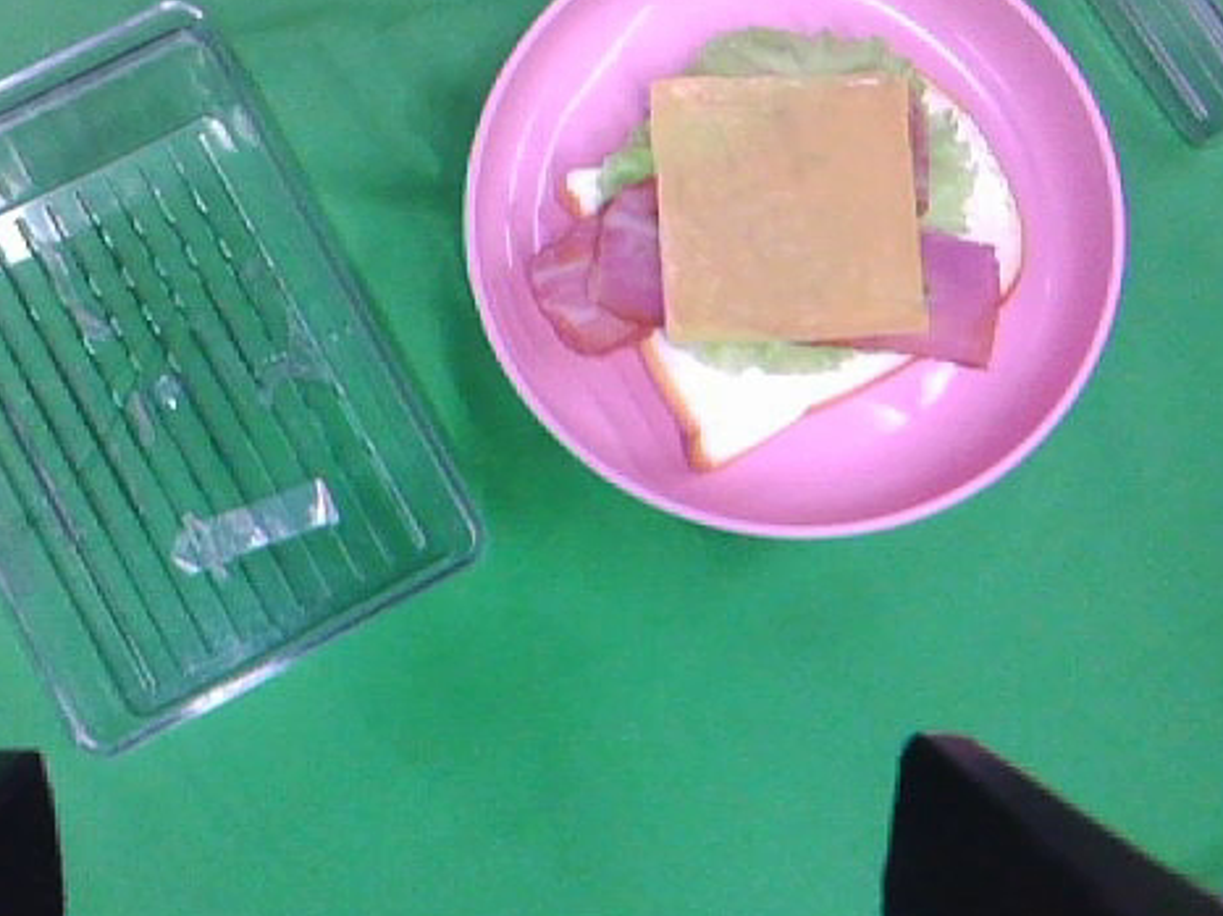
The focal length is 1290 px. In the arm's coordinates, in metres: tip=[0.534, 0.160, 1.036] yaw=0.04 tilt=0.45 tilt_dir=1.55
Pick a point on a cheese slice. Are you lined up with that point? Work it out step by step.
Cheese slice: at (786, 195)
Spot straight below the gripper: (421, 668)
Error right in the picture ≈ 0.112 m
Error up in the picture ≈ 0.153 m
Picture right, in the arm's axes = (cos(yaw), sin(yaw)) = (cos(0.04), sin(0.04)) = (0.999, 0.040)
Picture up, in the arm's axes = (-sin(yaw), cos(yaw)) = (-0.040, 0.999)
Move = error right * picture right + error up * picture up = 0.112 * (0.999, 0.040) + 0.153 * (-0.040, 0.999) = (0.106, 0.157) m
Target = tip + move = (0.534, 0.160) + (0.106, 0.157) = (0.640, 0.317) m
Length of the move = sqrt(0.106^2 + 0.157^2) = 0.189 m
Lined up (within 0.02 m)? 0.189 >= 0.02, so no
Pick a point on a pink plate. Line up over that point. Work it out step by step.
Pink plate: at (914, 444)
Spot straight below the gripper: (421, 668)
Error right in the picture ≈ 0.161 m
Error up in the picture ≈ 0.077 m
Picture right, in the arm's axes = (cos(yaw), sin(yaw)) = (cos(0.04), sin(0.04)) = (0.999, 0.040)
Picture up, in the arm's axes = (-sin(yaw), cos(yaw)) = (-0.040, 0.999)
Move = error right * picture right + error up * picture up = 0.161 * (0.999, 0.040) + 0.077 * (-0.040, 0.999) = (0.158, 0.083) m
Target = tip + move = (0.534, 0.160) + (0.158, 0.083) = (0.692, 0.243) m
Length of the move = sqrt(0.158^2 + 0.083^2) = 0.178 m
Already lined up (within 0.02 m)? 0.178 >= 0.02, so no
